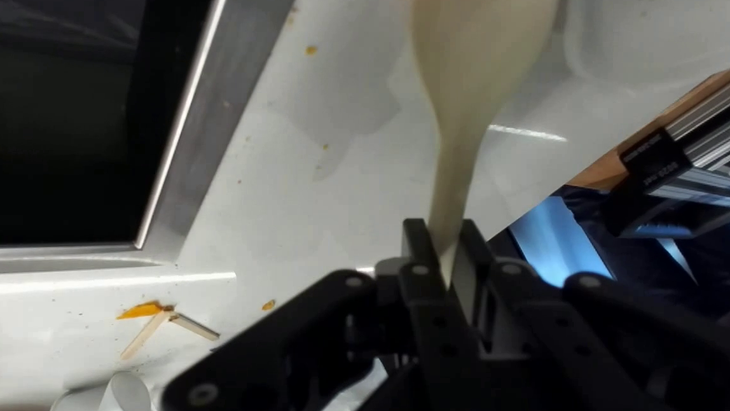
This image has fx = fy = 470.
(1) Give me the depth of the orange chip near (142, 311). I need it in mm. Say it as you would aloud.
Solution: two hundred forty-one millimetres
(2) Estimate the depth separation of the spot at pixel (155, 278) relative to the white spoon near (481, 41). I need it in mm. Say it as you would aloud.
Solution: eighty-seven millimetres
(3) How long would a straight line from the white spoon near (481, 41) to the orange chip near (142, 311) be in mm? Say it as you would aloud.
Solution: two hundred eleven millimetres
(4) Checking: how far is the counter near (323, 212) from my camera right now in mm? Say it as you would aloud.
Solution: two hundred twelve millimetres
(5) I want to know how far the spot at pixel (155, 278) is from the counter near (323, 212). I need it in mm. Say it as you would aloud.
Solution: eighty-six millimetres
